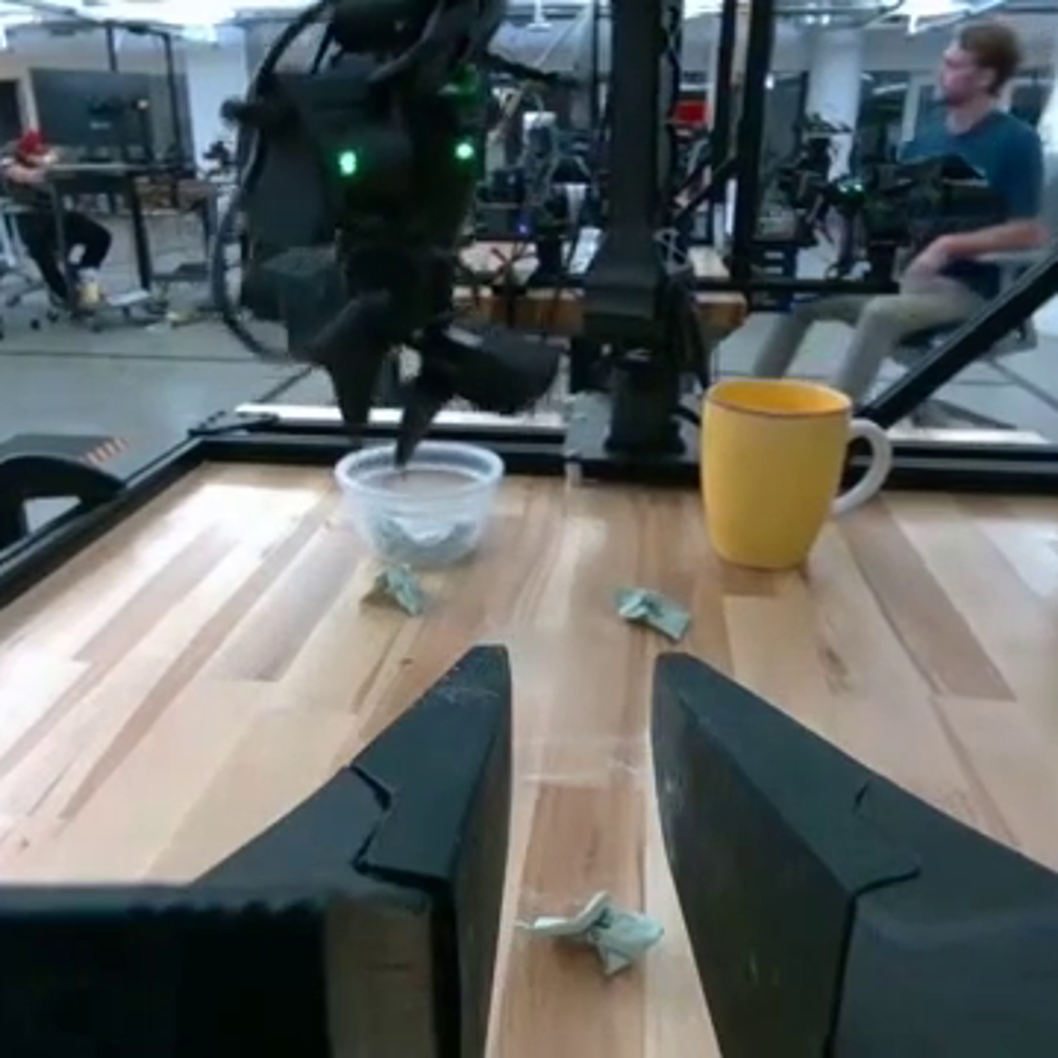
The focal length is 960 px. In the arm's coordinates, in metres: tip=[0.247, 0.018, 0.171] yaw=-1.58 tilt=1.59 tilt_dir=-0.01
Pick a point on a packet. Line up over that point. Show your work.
Packet: at (595, 927)
Going straight down, the gripper lands: below the image
Error right in the image ≈ 0.017 m
Error up in the image ≈ 0.160 m
Image right, in the arm's axes = (cos(yaw), sin(yaw)) = (cos(-1.58), sin(-1.58)) = (-0.009, -1.000)
Image up, in the arm's axes = (-sin(yaw), cos(yaw)) = (1.000, -0.009)
Move = error right * image right + error up * image up = 0.017 * (-0.009, -1.000) + 0.160 * (1.000, -0.009) = (0.160, -0.018) m
New position = tip + move = (0.247, 0.018) + (0.160, -0.018) = (0.407, 0.000) m
Distance to move = sqrt(0.160^2 + (-0.018)^2) = 0.161 m
Already lined up (within 0.02 m)? 0.161 >= 0.02, so no
